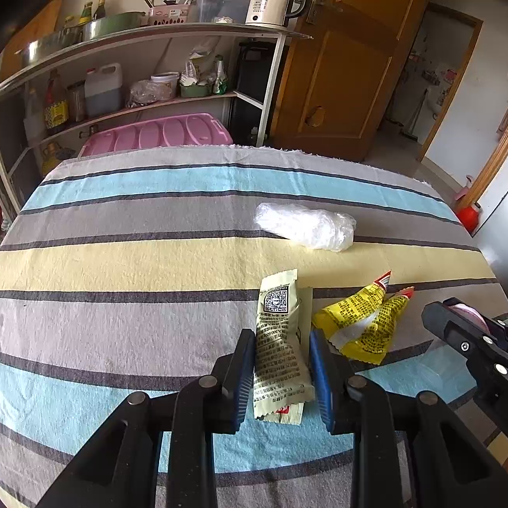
Figure out the length of the white plastic bag at <311, 228>. Measure in m. Number only.
=> 0.074
Report the depth value at the striped cloth at <126, 274>. Measure in m. Number only.
=> 0.134
How far is the white plastic bag at <311, 228> from where the picture was taken in m? Number only.
=> 0.168
Jaw opening for the white plastic bag at <311, 228> in m? Number only.
=> 0.026
what is distance of the yellow wrapper at <359, 325> to the camera
Measure in m. Number only.
=> 0.133
Please give distance of the white plastic bag at <311, 228> from the striped cloth at <126, 274>. Measure in m. Number only.
=> 0.131
